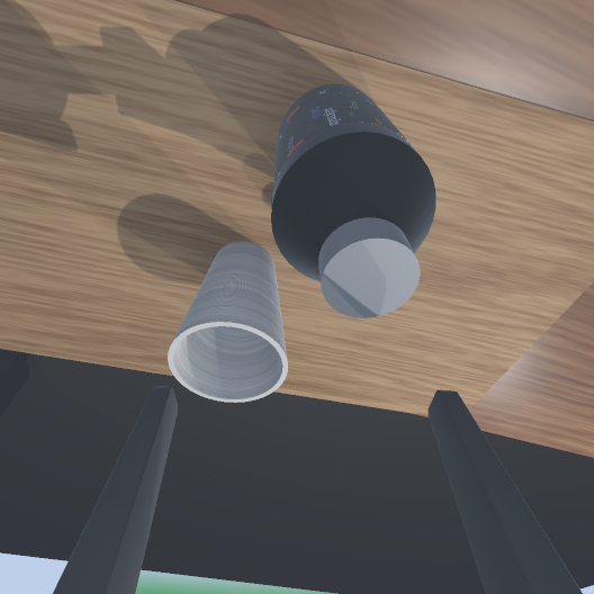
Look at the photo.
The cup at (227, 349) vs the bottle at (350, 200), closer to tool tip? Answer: The bottle.
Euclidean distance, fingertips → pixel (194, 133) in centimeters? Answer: Roughly 17.2 cm.
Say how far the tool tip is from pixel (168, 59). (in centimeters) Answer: Roughly 18.8 cm.
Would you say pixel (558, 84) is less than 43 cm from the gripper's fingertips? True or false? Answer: True.
